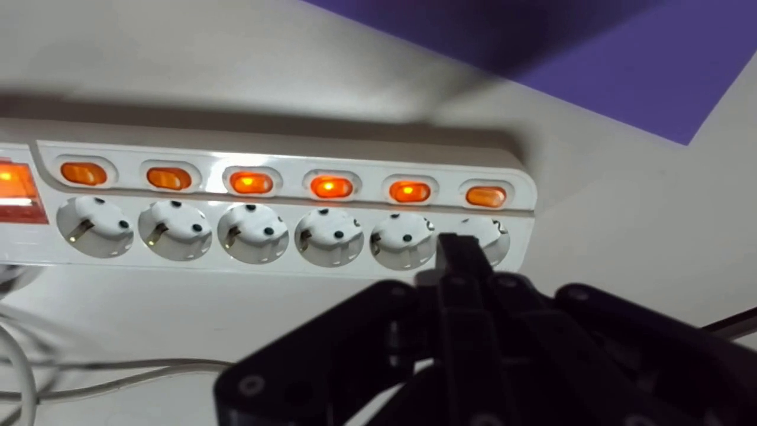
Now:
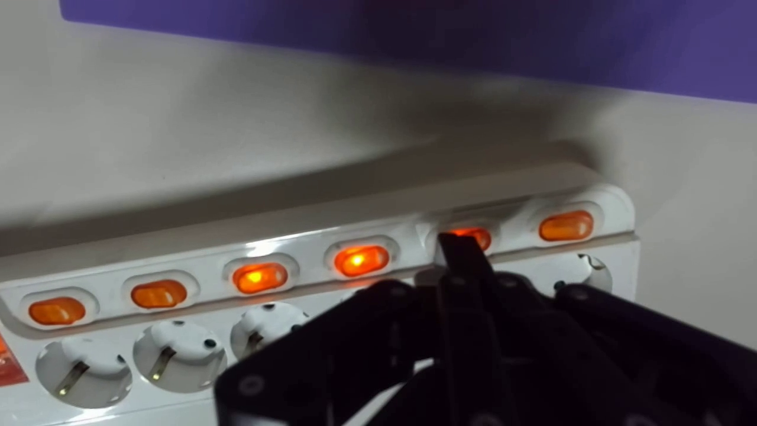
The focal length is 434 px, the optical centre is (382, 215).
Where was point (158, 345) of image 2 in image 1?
[155, 220]
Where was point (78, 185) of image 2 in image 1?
[110, 75]
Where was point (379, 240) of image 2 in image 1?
[347, 175]
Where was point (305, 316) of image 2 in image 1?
[279, 221]
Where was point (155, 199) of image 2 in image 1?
[171, 101]
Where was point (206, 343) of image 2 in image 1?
[193, 227]
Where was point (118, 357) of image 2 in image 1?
[120, 222]
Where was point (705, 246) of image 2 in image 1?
[591, 236]
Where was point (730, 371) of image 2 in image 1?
on the gripper
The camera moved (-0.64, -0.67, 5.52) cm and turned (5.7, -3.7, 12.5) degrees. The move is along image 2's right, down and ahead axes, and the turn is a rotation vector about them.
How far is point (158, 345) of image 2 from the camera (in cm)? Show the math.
Match in image 1: (155, 220)
Lens distortion: small
Corrected for the turn = (155, 220) rotated by (-5.7, 3.7, -12.5) degrees = (198, 307)
Parallax in x = 198 - 158 = 40 px
Pixels from centre = 198 - 382 = -184 px
Depth = (focal length * move right - pixels from centre * move ahead) / parallax = (434 * (-0.64) - (-184) * 5.52) / 40 = (-277.76 - (-1015.68)) / 40 = 737.92 / 40 = 18.4 cm
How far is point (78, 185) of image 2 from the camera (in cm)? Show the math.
Match in image 1: (110, 75)
Lens distortion: small
Corrected for the turn = (110, 75) rotated by (-5.7, 3.7, -12.5) degrees = (135, 180)
Parallax in x = 135 - 78 = 57 px
Pixels from centre = 135 - 382 = -247 px
Depth = (focal length * move right - pixels from centre * move ahead) / parallax = (434 * (-0.64) - (-247) * 5.52) / 57 = (-277.76 - (-1363.44)) / 57 = 1085.68 / 57 = 19.0 cm
